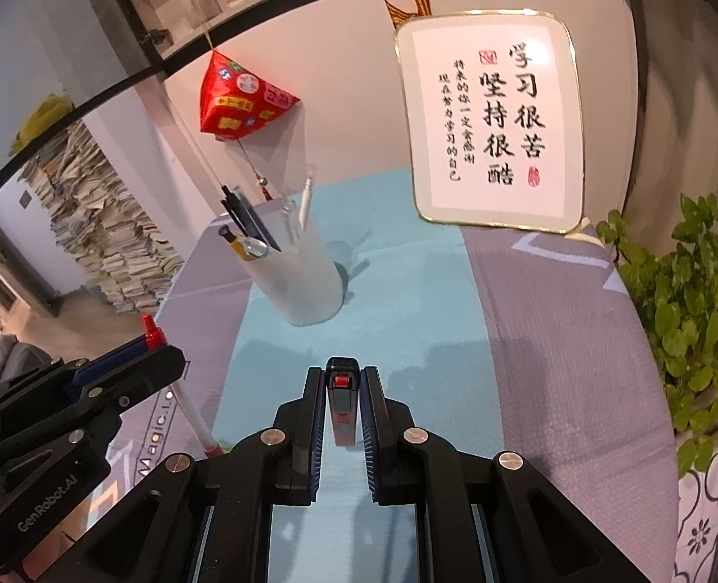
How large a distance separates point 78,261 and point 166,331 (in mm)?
1403

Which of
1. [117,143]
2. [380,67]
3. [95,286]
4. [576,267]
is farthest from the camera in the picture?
[95,286]

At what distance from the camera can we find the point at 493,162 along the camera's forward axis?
284mm

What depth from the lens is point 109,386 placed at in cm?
9.6

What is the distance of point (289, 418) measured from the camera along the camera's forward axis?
3.47 inches

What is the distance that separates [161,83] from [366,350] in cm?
74.6

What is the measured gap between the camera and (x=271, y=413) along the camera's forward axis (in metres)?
0.251

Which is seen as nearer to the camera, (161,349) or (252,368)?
(161,349)

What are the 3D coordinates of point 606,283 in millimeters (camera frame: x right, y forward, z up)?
(235, 228, 8)

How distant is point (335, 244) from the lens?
37.6cm

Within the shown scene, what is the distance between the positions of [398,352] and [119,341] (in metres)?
1.687

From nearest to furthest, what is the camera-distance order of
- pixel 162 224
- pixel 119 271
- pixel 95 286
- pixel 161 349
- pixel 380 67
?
pixel 161 349 → pixel 380 67 → pixel 162 224 → pixel 119 271 → pixel 95 286

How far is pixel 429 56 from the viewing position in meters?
0.258

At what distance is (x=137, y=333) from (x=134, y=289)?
227 millimetres

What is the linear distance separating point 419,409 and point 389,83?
0.572 meters

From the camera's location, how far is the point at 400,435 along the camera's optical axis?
79mm

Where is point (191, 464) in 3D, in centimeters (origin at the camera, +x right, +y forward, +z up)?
(-4.2, 6.3, -4.4)

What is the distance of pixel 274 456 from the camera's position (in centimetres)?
7.1

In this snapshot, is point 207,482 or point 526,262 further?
point 526,262

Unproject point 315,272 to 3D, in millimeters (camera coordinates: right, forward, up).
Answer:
(-38, 267, 17)

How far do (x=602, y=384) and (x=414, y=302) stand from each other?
0.185 m

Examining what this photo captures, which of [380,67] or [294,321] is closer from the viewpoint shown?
[294,321]

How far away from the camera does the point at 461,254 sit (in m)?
0.306
